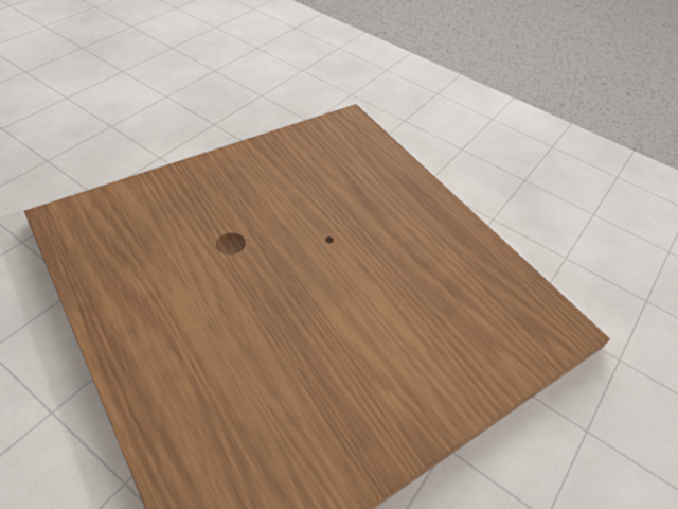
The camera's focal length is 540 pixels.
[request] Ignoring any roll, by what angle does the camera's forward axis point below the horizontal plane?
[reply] 49 deg
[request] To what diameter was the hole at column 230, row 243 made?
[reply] 0.015 metres
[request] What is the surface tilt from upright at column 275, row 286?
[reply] 90 deg
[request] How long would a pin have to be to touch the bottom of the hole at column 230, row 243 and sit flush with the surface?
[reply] 0.004 metres
